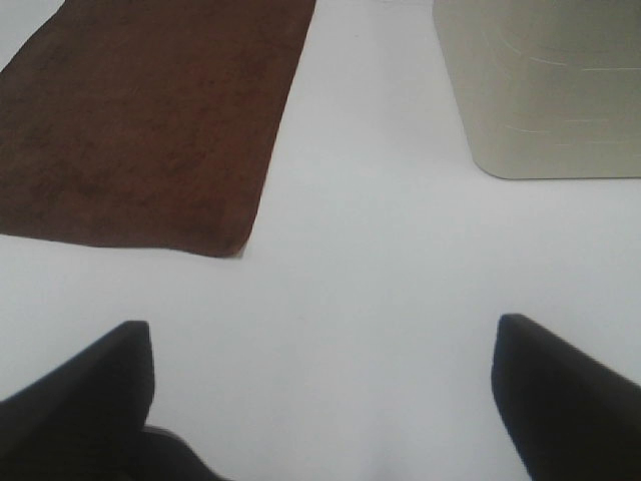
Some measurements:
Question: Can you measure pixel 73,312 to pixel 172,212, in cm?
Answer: About 11.3 cm, straight-line.

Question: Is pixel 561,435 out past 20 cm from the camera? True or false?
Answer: false

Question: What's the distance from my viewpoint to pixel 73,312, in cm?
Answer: Around 39.2 cm.

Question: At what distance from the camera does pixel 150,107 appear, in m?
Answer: That's 0.530 m.

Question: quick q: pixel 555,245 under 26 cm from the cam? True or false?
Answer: false

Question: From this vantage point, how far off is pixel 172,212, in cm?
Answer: Looks like 44.7 cm.

